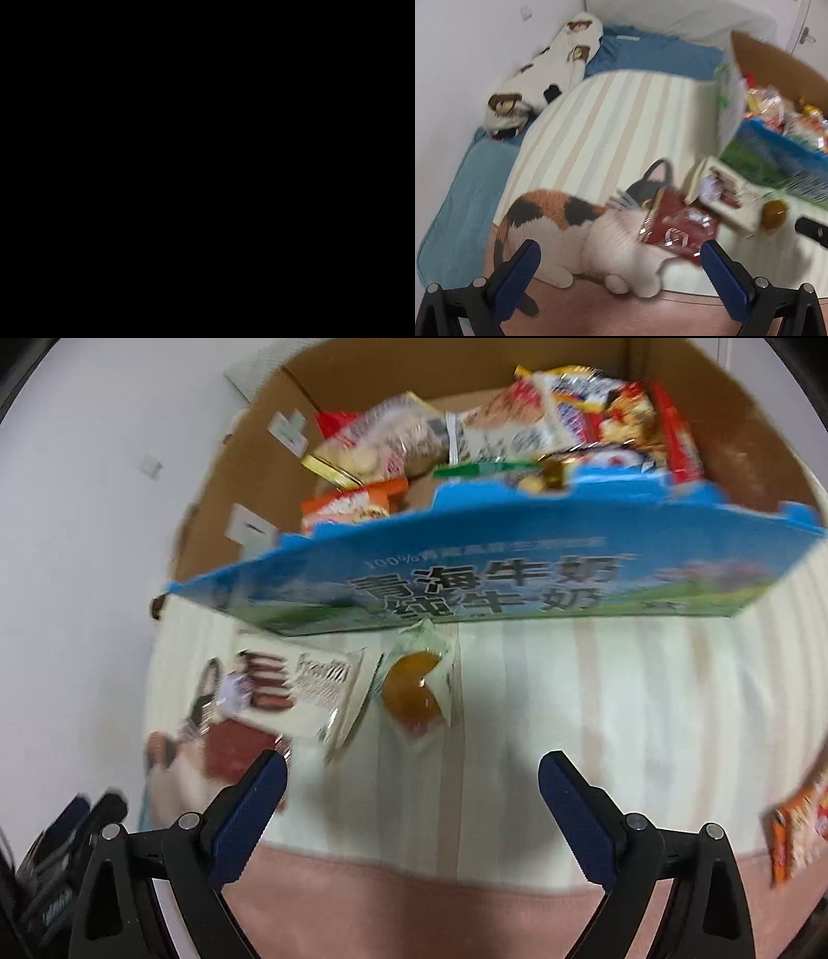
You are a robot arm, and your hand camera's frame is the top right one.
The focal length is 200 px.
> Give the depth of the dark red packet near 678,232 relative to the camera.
18.7 cm
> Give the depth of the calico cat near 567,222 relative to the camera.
20.0 cm
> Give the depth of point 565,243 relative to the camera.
18.8 cm
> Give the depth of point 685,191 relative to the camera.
21.0 cm
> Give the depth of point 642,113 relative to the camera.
26.9 cm
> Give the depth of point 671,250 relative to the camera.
18.0 cm
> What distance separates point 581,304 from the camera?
16.6 cm
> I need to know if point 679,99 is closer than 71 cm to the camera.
yes
